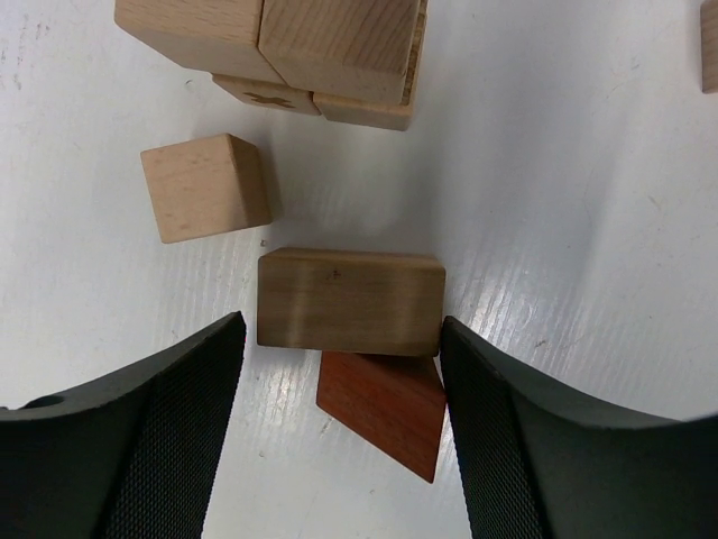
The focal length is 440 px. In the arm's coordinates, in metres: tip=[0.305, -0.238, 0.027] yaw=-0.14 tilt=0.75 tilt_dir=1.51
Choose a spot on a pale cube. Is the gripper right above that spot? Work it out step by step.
Pale cube: pixel (206, 186)
Where the gripper would land: (340, 324)
Error right in the image: about -0.041 m
Error up in the image: about 0.046 m
Image right, in the arm's axes = (cos(yaw), sin(yaw)) = (cos(-0.14), sin(-0.14)) = (0.990, -0.140)
Image up, in the arm's axes = (-sin(yaw), cos(yaw)) = (0.140, 0.990)
Move = error right * image right + error up * image up = -0.041 * (0.990, -0.140) + 0.046 * (0.140, 0.990) = (-0.034, 0.051) m
Target = tip + move = (0.305, -0.238) + (-0.034, 0.051) = (0.271, -0.187) m
Length of the move = sqrt((-0.034)^2 + 0.051^2) = 0.061 m
Lined up (within 0.02 m)? 0.061 >= 0.02, so no
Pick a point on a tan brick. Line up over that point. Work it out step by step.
Tan brick: pixel (350, 302)
Where the gripper would land: (340, 324)
Error right in the image: about 0.004 m
Error up in the image: about 0.010 m
Image right, in the arm's axes = (cos(yaw), sin(yaw)) = (cos(-0.14), sin(-0.14)) = (0.990, -0.140)
Image up, in the arm's axes = (-sin(yaw), cos(yaw)) = (0.140, 0.990)
Move = error right * image right + error up * image up = 0.004 * (0.990, -0.140) + 0.010 * (0.140, 0.990) = (0.005, 0.009) m
Target = tip + move = (0.305, -0.238) + (0.005, 0.009) = (0.310, -0.229) m
Length of the move = sqrt(0.005^2 + 0.009^2) = 0.010 m
Already lined up (within 0.02 m)? 0.010 < 0.02, so yes
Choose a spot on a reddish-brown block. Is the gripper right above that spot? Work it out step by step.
Reddish-brown block: pixel (381, 410)
Where the gripper would land: (340, 324)
Error right in the image: about 0.015 m
Error up in the image: about -0.027 m
Image right, in the arm's axes = (cos(yaw), sin(yaw)) = (cos(-0.14), sin(-0.14)) = (0.990, -0.140)
Image up, in the arm's axes = (-sin(yaw), cos(yaw)) = (0.140, 0.990)
Move = error right * image right + error up * image up = 0.015 * (0.990, -0.140) + (-0.027) * (0.140, 0.990) = (0.011, -0.029) m
Target = tip + move = (0.305, -0.238) + (0.011, -0.029) = (0.316, -0.267) m
Length of the move = sqrt(0.011^2 + (-0.029)^2) = 0.031 m
Lined up (within 0.02 m)? 0.031 >= 0.02, so no
